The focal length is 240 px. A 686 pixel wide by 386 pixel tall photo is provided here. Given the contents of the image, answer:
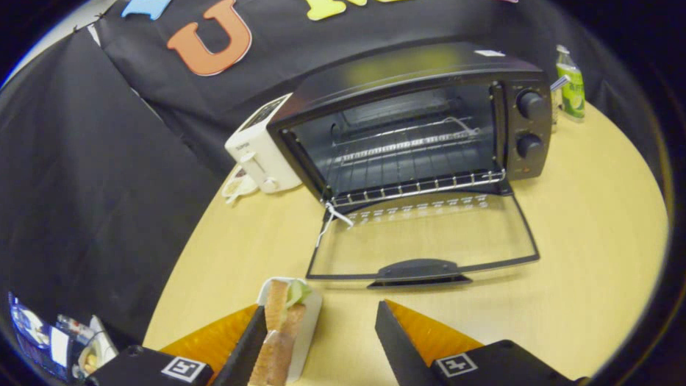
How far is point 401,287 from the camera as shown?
259 mm

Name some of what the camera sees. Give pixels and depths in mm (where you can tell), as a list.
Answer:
- toaster oven [410, 121]
- white plate [307, 327]: 230 mm
- table [579, 268]

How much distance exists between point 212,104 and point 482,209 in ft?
2.797

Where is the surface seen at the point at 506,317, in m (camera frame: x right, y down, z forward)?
(0.181, 0.142, 0.178)

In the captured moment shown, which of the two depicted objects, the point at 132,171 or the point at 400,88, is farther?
the point at 132,171

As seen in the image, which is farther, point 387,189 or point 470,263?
point 387,189

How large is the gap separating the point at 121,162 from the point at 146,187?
163 mm

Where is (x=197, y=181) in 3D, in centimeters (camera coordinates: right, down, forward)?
(-61.3, -7.4, 89.2)

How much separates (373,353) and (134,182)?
3.209 feet

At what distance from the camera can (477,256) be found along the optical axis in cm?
25.3

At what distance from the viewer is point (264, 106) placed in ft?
1.804

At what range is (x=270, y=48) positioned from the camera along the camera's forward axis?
0.564 m

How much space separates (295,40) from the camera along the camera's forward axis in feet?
1.785

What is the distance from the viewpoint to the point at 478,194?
324mm

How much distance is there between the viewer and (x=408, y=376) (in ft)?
0.230

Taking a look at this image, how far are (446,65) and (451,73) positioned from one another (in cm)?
4.4

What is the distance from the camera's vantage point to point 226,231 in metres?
0.496

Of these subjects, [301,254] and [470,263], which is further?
[301,254]
